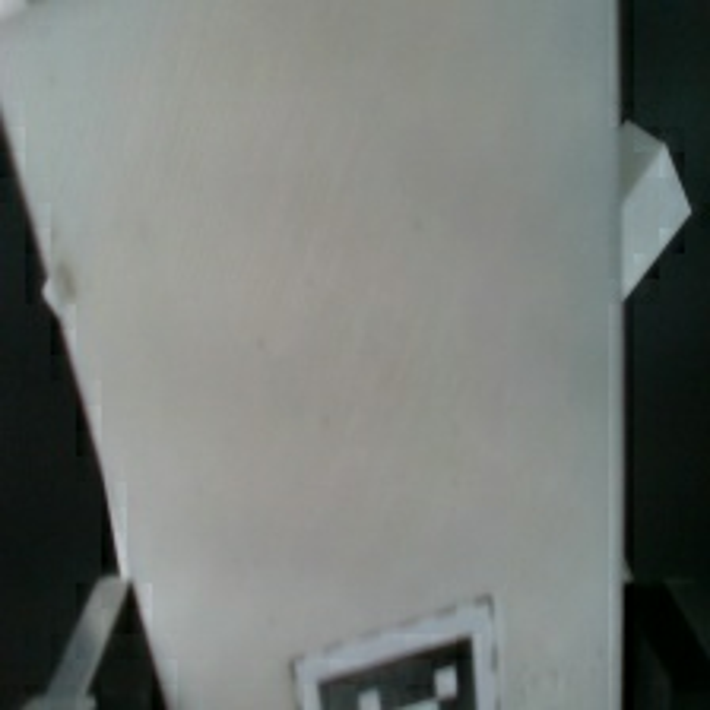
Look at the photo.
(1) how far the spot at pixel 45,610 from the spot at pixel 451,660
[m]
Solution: 0.260 m.
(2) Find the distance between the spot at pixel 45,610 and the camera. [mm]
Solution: 252 mm.
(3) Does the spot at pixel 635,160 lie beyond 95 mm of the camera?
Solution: Yes.
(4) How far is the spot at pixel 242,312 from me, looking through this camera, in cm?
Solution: 5.2 cm.
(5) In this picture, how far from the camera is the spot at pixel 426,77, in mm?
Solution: 48 mm.
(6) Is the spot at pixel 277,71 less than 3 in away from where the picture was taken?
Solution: Yes.
